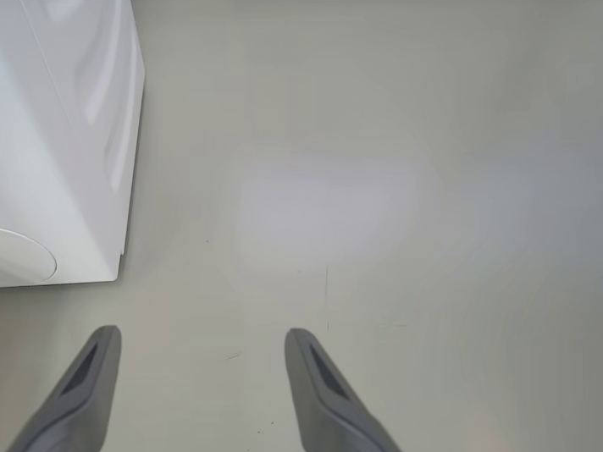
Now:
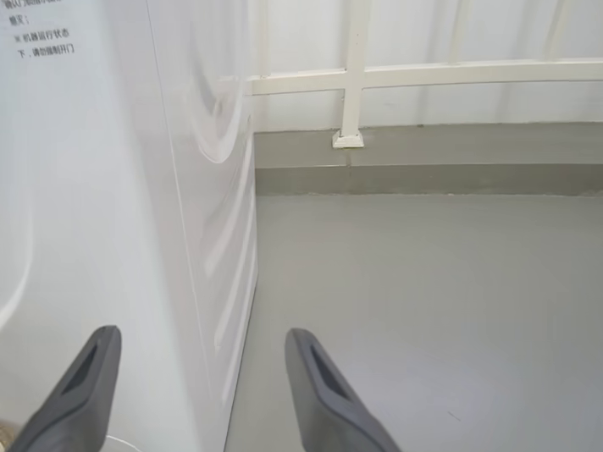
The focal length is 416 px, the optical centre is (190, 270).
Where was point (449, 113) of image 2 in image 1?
out of view
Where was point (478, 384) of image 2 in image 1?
[357, 144]
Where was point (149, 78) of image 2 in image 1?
out of view
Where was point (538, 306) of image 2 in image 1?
[416, 68]
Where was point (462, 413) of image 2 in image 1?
[342, 170]
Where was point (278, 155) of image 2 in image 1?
out of view
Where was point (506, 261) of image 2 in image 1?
[390, 30]
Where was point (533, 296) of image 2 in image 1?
[413, 60]
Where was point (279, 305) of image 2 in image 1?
[171, 102]
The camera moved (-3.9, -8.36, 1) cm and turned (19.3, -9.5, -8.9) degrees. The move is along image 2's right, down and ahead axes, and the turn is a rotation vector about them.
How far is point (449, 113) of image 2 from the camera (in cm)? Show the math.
Match in image 1: out of view, so can't triangulate
Depth ≈ 96.0 cm
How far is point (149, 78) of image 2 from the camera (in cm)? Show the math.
Match in image 1: out of view, so can't triangulate
Depth ≈ 21.1 cm
